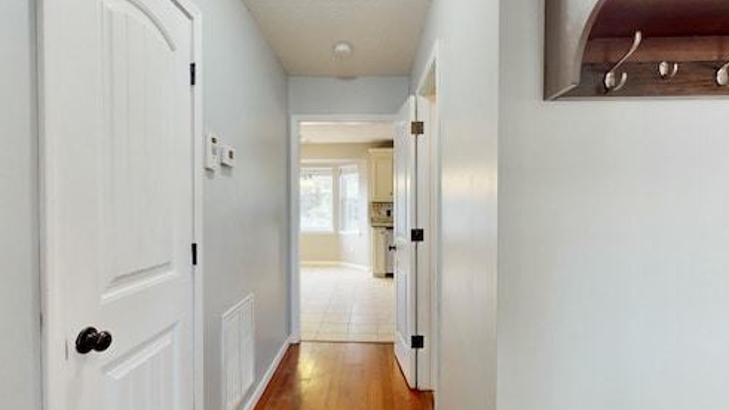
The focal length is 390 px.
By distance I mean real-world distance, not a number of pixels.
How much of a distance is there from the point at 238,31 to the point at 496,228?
188 cm

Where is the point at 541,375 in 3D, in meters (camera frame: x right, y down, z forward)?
(0.47, 0.46, 1.05)

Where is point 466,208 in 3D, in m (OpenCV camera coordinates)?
(0.37, 0.01, 1.43)

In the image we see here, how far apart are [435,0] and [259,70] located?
3.99 ft

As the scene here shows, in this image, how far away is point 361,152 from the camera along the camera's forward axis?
7467mm

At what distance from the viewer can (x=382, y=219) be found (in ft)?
23.2

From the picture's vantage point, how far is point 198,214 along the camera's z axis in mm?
1625

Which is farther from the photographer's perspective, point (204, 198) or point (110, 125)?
point (204, 198)

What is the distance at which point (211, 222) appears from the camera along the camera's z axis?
5.86 ft

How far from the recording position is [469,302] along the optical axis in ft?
4.49

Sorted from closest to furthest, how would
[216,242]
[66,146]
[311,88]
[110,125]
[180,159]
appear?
1. [66,146]
2. [110,125]
3. [180,159]
4. [216,242]
5. [311,88]

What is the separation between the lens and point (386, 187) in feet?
23.2

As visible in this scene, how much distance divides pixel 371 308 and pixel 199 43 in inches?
149

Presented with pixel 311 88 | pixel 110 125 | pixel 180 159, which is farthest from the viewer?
pixel 311 88

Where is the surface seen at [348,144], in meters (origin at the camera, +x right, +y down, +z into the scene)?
(-0.32, -1.14, 7.45)

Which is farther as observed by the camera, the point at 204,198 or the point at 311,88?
the point at 311,88

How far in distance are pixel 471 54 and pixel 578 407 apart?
114 centimetres

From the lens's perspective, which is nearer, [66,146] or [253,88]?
[66,146]

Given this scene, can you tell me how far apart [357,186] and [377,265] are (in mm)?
1666

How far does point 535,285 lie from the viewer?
3.44 ft

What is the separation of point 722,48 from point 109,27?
164 centimetres

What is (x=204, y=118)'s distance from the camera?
1701 mm

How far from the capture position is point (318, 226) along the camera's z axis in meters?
8.25
